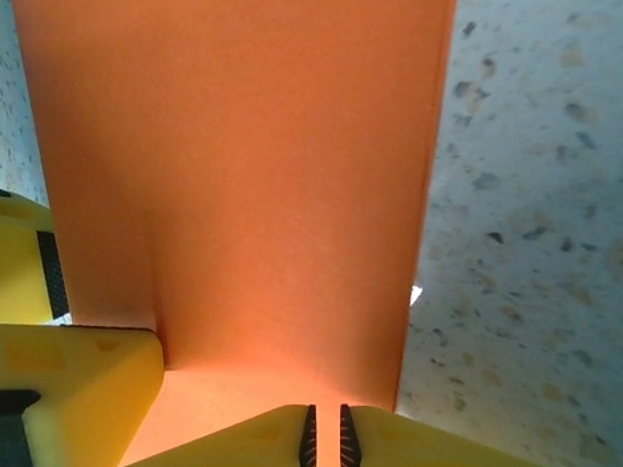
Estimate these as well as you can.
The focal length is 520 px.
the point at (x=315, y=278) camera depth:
9.6 centimetres.
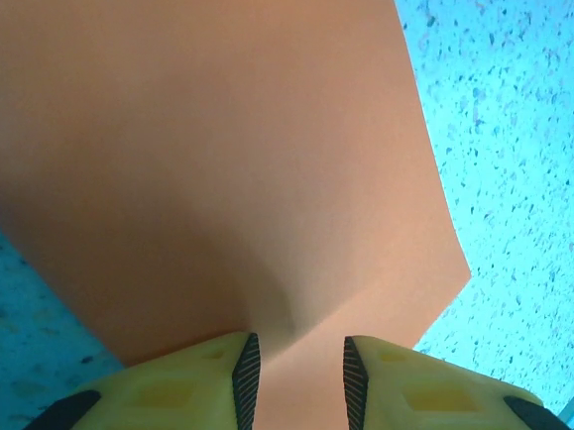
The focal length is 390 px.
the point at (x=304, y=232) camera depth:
9.4 centimetres.
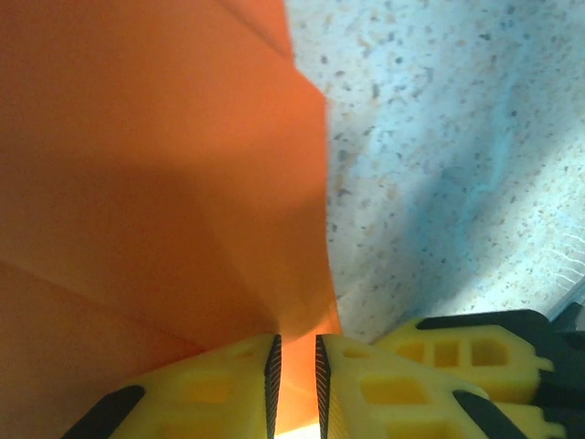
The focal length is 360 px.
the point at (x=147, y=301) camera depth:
6.8 centimetres.
